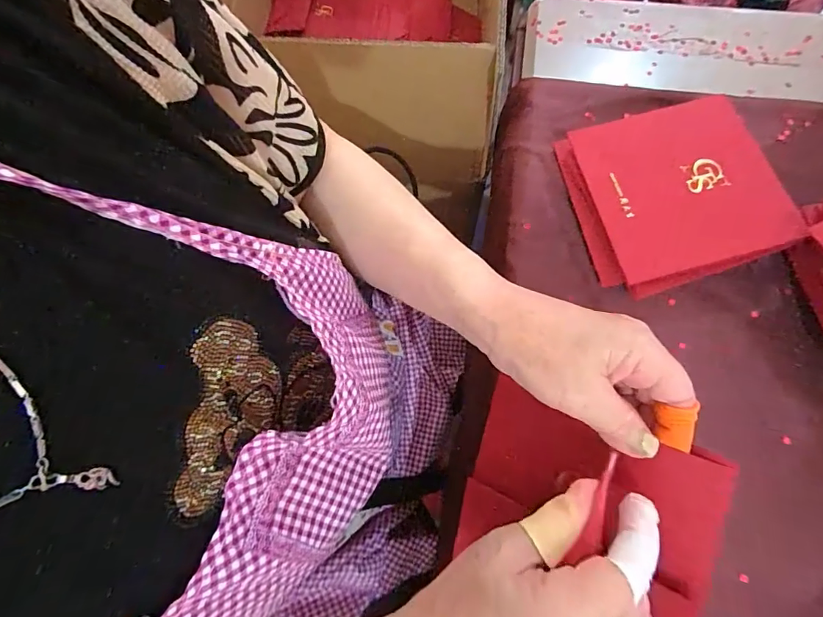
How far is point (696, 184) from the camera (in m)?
0.35
